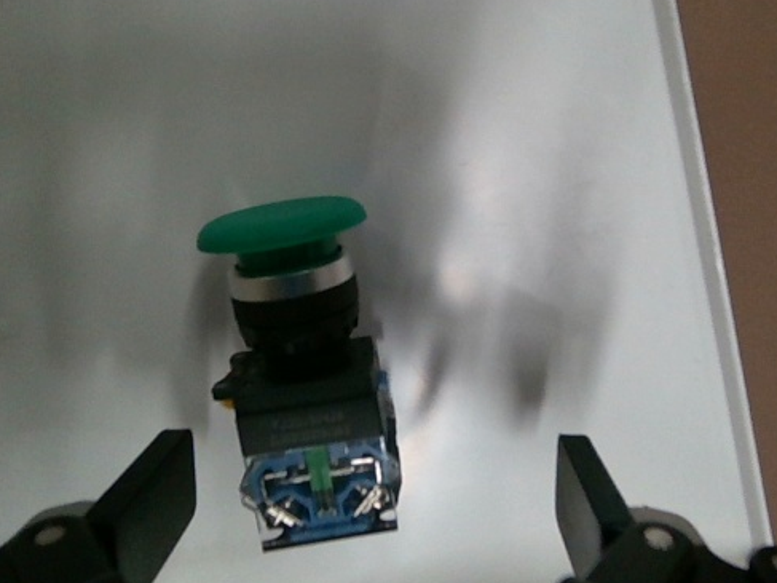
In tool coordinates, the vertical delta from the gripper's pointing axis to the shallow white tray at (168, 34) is 10.9 cm up.
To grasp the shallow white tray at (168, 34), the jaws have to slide left.
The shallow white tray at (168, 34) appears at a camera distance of 16.2 cm.
